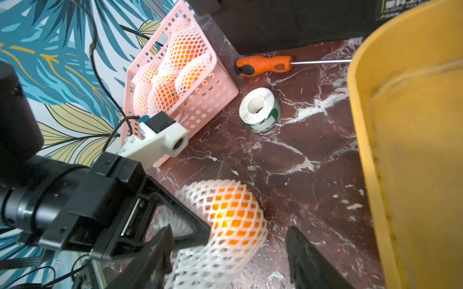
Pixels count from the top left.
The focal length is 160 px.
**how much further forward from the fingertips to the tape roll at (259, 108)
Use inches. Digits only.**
6.6

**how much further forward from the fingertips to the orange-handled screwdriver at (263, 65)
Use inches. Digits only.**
8.6

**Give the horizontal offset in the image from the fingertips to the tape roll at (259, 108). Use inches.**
right: 1.7

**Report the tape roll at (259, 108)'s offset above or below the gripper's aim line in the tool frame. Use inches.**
up: 0.9

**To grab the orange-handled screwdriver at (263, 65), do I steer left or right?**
right

